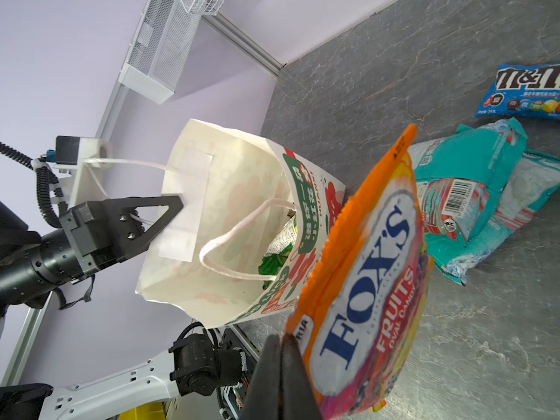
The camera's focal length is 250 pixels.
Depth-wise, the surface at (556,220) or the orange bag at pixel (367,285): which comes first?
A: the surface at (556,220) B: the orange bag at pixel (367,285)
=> B: the orange bag at pixel (367,285)
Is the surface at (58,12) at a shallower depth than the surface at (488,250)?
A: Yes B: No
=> B: No
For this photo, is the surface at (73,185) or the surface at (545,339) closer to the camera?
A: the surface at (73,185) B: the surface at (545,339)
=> B: the surface at (545,339)
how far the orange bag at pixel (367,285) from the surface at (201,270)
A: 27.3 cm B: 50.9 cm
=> A: 27.3 cm
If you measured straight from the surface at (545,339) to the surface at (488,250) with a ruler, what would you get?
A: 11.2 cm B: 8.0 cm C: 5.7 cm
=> B: 8.0 cm
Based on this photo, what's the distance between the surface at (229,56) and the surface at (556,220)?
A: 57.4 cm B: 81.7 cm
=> B: 81.7 cm
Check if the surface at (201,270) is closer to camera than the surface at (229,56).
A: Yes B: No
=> A: Yes
